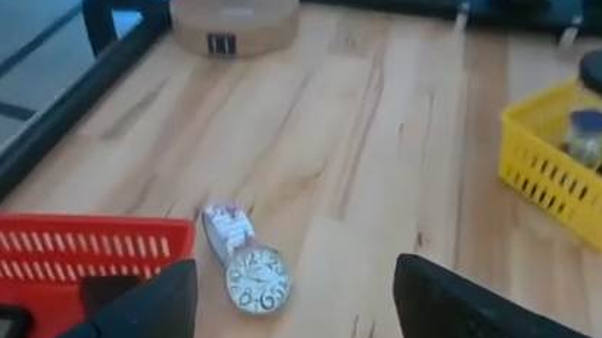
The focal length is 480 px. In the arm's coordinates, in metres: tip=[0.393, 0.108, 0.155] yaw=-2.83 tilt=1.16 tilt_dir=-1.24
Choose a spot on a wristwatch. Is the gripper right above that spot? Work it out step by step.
Wristwatch: pixel (256, 268)
Where the gripper would land: below the image
Error right in the image ≈ -0.018 m
Error up in the image ≈ 0.108 m
Image right, in the arm's axes = (cos(yaw), sin(yaw)) = (cos(-2.83), sin(-2.83)) = (-0.952, -0.307)
Image up, in the arm's axes = (-sin(yaw), cos(yaw)) = (0.307, -0.952)
Move = error right * image right + error up * image up = -0.018 * (-0.952, -0.307) + 0.108 * (0.307, -0.952) = (0.050, -0.097) m
Target = tip + move = (0.393, 0.108) + (0.050, -0.097) = (0.443, 0.011) m
Length of the move = sqrt(0.050^2 + (-0.097)^2) = 0.109 m
Lined up (within 0.02 m)? 0.109 >= 0.02, so no
